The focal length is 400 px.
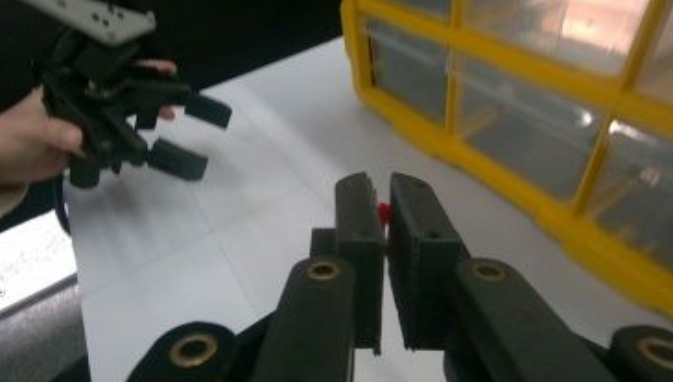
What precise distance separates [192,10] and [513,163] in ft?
3.463

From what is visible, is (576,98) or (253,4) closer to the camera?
(576,98)

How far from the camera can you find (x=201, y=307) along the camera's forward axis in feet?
0.946

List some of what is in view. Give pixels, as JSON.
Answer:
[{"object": "small red pushpin", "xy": [380, 213]}]

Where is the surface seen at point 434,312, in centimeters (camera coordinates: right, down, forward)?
(2.0, 2.4, 8.0)

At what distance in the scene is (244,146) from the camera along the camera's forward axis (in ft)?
1.386

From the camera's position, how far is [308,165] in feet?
1.269

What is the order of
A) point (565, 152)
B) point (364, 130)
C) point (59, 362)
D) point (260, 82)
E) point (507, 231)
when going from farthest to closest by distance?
point (59, 362)
point (260, 82)
point (364, 130)
point (507, 231)
point (565, 152)

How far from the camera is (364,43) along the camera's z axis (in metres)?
0.391

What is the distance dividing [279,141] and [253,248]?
0.138 m

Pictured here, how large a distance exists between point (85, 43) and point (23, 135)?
0.087m

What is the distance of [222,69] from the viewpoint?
121.1 cm

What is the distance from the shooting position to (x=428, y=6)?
30.2cm

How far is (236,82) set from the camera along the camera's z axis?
529mm

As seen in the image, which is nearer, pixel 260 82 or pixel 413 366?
pixel 413 366

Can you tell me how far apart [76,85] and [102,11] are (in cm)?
5.6

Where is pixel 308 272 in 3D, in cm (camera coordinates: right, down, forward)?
(-0.5, 1.5, 7.3)

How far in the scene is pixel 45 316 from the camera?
3.650ft
